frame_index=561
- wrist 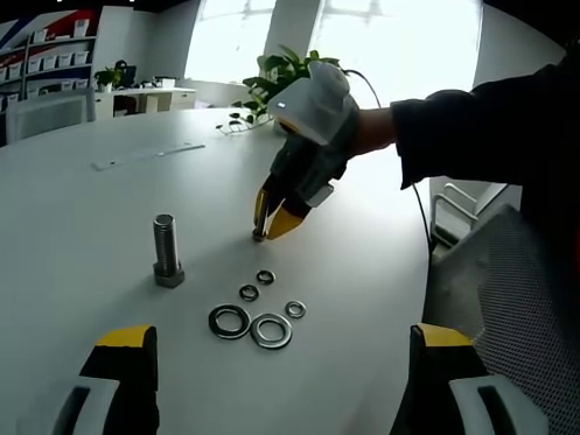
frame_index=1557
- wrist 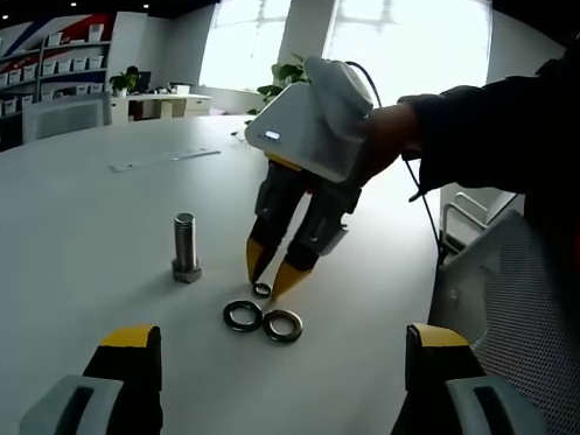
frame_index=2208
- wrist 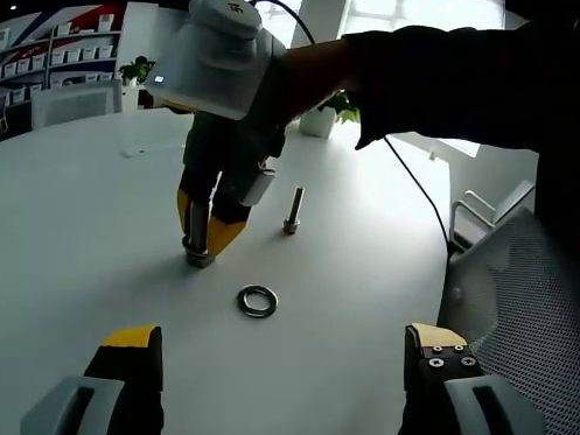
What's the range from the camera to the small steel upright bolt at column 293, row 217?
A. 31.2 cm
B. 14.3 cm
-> A. 31.2 cm
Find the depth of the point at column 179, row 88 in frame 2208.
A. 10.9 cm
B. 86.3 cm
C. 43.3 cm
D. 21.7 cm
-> A. 10.9 cm
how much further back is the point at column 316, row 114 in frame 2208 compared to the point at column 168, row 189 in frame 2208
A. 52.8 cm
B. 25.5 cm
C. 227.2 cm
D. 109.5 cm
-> A. 52.8 cm
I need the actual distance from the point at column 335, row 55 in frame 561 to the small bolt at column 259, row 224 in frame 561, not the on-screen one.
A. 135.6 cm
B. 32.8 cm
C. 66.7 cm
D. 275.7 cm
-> D. 275.7 cm
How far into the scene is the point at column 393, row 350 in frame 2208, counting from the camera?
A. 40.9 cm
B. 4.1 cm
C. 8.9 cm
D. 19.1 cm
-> D. 19.1 cm
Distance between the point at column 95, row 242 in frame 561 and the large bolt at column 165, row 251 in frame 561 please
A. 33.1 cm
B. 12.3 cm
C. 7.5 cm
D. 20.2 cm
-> B. 12.3 cm
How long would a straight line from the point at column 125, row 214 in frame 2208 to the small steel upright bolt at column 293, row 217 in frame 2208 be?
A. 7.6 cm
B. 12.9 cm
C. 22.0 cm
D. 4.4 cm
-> C. 22.0 cm
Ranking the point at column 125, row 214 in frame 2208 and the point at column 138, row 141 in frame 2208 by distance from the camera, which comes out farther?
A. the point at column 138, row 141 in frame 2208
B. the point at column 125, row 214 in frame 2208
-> A. the point at column 138, row 141 in frame 2208
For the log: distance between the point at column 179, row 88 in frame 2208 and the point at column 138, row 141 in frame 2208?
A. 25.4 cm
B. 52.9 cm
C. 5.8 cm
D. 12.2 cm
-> B. 52.9 cm
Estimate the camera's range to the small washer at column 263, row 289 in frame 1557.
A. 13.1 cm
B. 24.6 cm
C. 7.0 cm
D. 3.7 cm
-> B. 24.6 cm
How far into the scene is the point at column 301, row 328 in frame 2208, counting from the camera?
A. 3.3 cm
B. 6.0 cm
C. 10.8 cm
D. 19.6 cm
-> D. 19.6 cm
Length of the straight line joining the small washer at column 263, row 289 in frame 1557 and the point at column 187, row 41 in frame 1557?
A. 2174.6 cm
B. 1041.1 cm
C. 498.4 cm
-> C. 498.4 cm
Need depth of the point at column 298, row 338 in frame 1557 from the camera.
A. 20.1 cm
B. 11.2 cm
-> A. 20.1 cm
